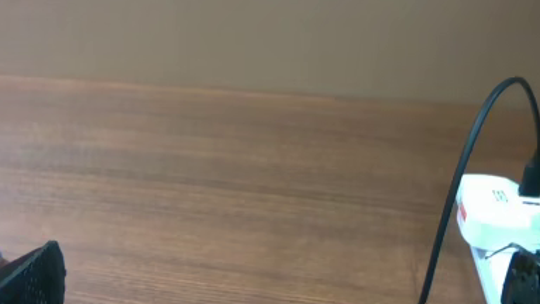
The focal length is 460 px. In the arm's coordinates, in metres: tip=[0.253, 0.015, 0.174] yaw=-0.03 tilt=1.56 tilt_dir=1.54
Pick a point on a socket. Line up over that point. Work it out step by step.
Socket: pixel (501, 214)
Spot straight below the gripper: below the image
Error right in the image ≈ 0.158 m
Error up in the image ≈ 0.195 m
Image right, in the arm's axes = (cos(yaw), sin(yaw)) = (cos(-0.03), sin(-0.03)) = (1.000, -0.030)
Image up, in the arm's axes = (-sin(yaw), cos(yaw)) = (0.030, 1.000)
Move = error right · image right + error up · image up = 0.158 · (1.000, -0.030) + 0.195 · (0.030, 1.000) = (0.164, 0.190) m
New position = tip + move = (0.253, 0.015) + (0.164, 0.190) = (0.417, 0.205) m
Distance to move = √(0.164² + 0.190²) = 0.251 m
Lined up before moving (within 0.02 m)? 0.251 ≥ 0.02, so no
